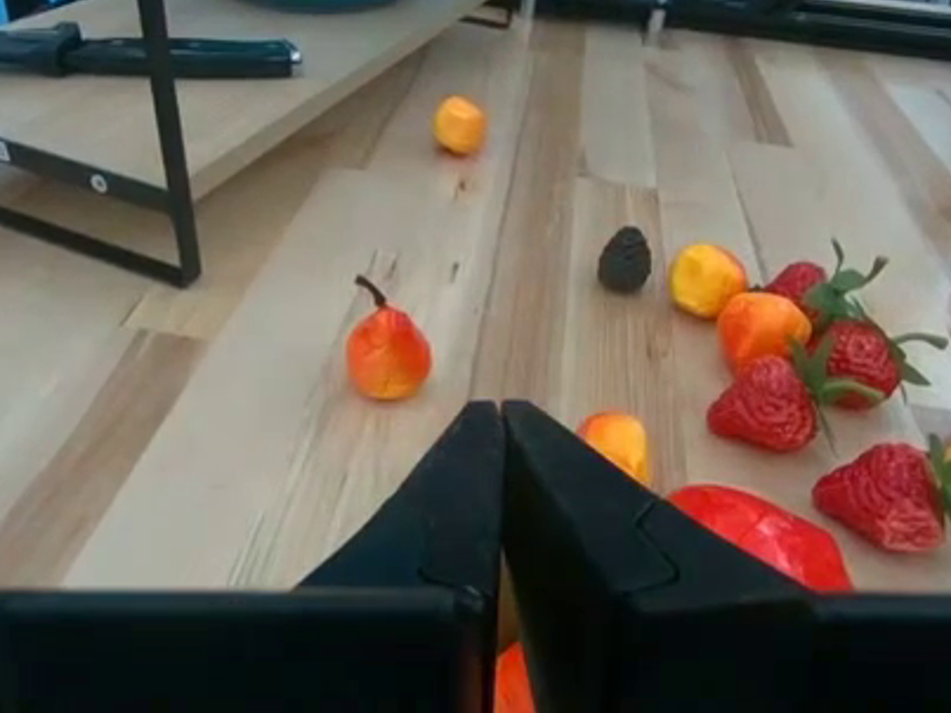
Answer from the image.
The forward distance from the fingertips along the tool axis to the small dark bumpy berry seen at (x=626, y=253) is 221 millimeters.
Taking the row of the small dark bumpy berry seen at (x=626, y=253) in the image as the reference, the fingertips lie below it.
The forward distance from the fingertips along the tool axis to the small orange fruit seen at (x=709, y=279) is 201 millimeters.
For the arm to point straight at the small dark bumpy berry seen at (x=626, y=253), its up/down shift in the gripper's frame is 38 millimeters down.
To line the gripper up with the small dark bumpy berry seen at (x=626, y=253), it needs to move 70 millimeters to the right.
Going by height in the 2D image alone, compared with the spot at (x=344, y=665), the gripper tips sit higher.
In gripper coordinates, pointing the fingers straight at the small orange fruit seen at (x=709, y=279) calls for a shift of 100 millimeters to the right and 43 millimeters down.
